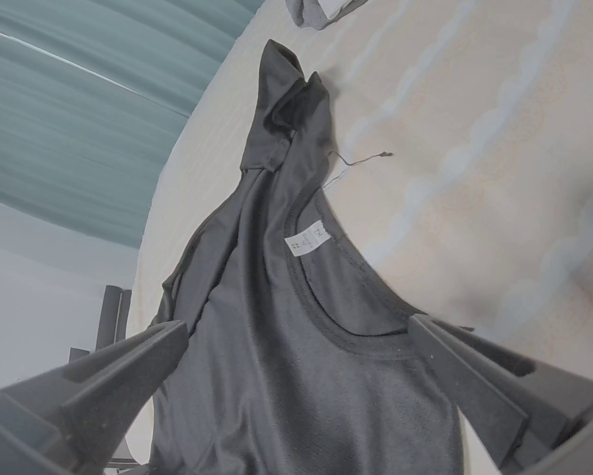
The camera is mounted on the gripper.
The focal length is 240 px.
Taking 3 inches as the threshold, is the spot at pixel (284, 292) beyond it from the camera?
yes

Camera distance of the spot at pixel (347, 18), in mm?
~229 millimeters

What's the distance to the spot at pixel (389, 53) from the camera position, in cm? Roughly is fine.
~17 centimeters

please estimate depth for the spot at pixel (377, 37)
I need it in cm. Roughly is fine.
~18 centimeters

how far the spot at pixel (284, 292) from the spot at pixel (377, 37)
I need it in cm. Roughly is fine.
~25 centimeters

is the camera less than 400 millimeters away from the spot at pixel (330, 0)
yes

